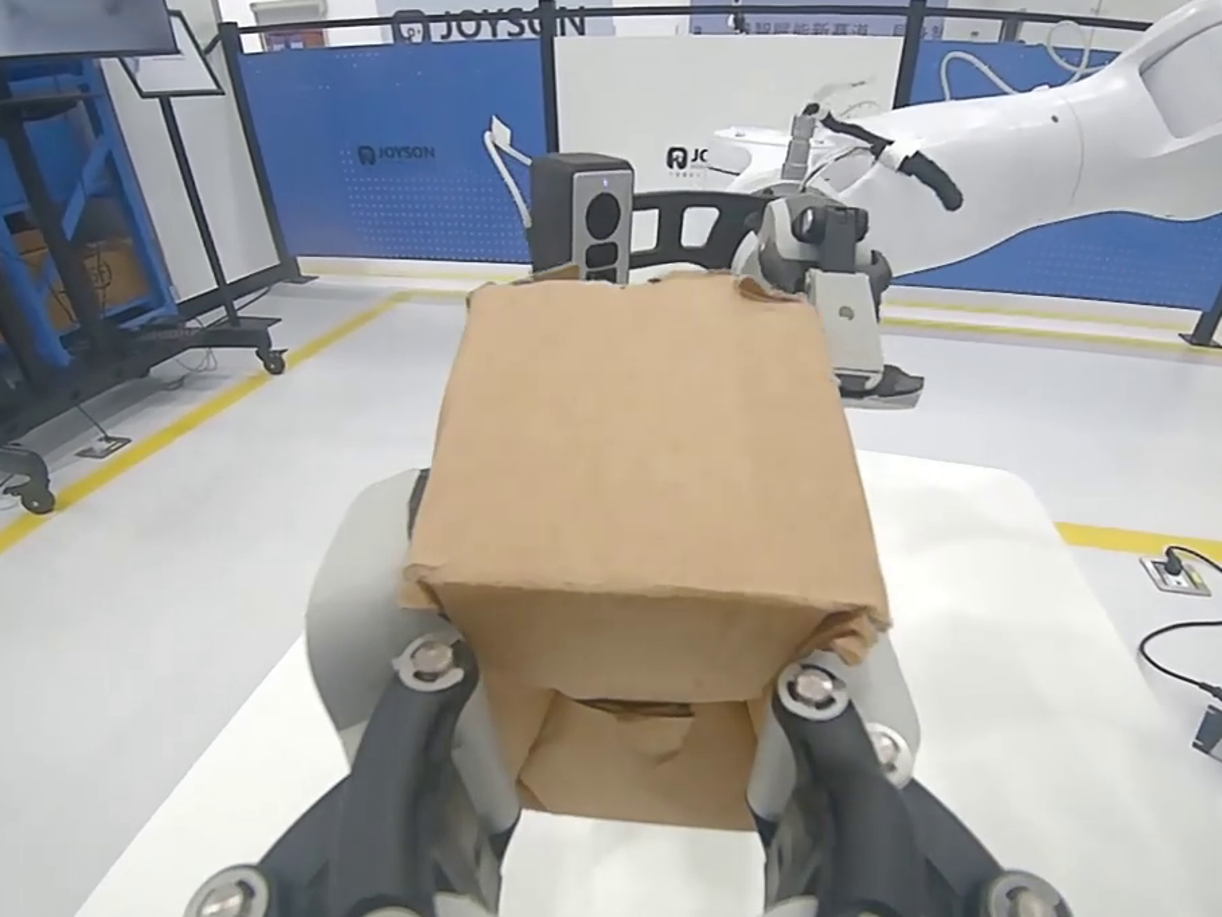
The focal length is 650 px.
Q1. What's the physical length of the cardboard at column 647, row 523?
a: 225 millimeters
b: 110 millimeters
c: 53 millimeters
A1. b

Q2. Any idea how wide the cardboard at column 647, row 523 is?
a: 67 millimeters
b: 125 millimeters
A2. a

